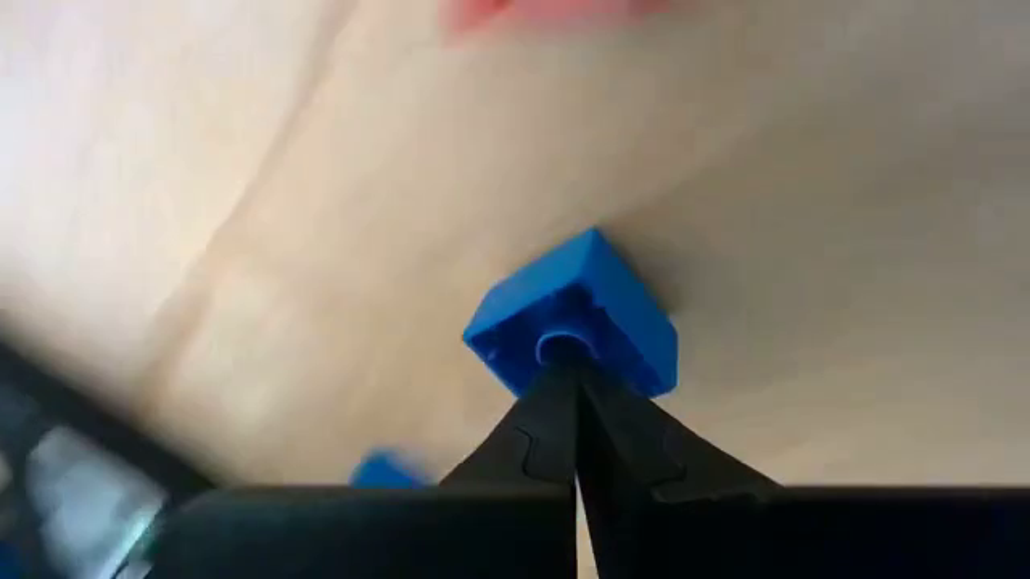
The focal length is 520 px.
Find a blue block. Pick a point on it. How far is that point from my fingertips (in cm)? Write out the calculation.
Where the fingertips would meet: pixel (567, 385), depth ≈ 11.0 cm
Blue block: pixel (573, 304), depth ≈ 10.0 cm
Forward = object depth - fingertip depth = 10.0 - 11.0 = -1.0 cm
Right of the fingertips ≈ 0.0 cm
Down from the fingertips ≈ -1.7 cm
Total distance = sqrt(forward^2 + right^2 + down^2) = sqrt((-1.0)^2 + 0.0^2 + (-1.7)^2) = 2.0 cm
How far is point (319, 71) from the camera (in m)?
0.107
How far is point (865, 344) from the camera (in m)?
0.107
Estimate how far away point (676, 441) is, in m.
0.068
